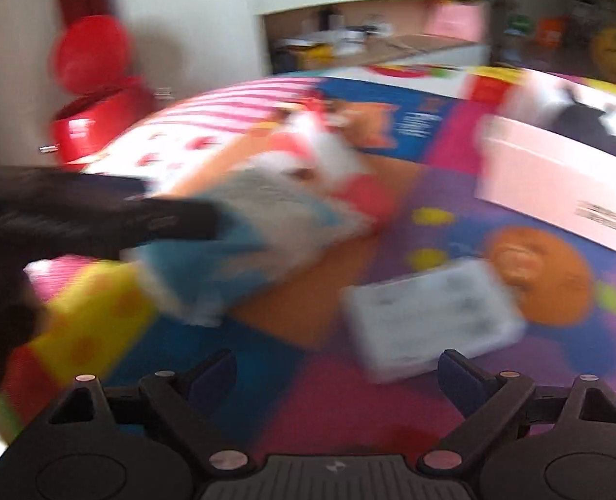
> quick q: pixel (x=549, y=19) under 700cm from the cam? (Y/N)
Y
> Camera distance of pixel (x=473, y=164) in cm?
28.6
> Between pixel (x=107, y=269) and pixel (x=593, y=186), what's closest to the camera?
pixel (x=593, y=186)
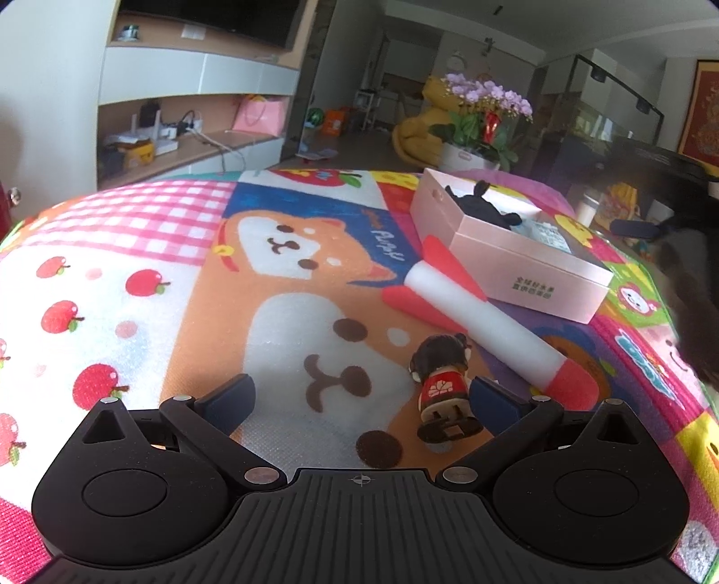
> quick q: pixel (x=200, y=186) under 10cm from the cam? (Y/N)
N
> Camera distance of pixel (x=488, y=397) in cm?
11.6
> Between pixel (x=243, y=313) and pixel (x=247, y=248), what's closest to the camera?
pixel (x=243, y=313)
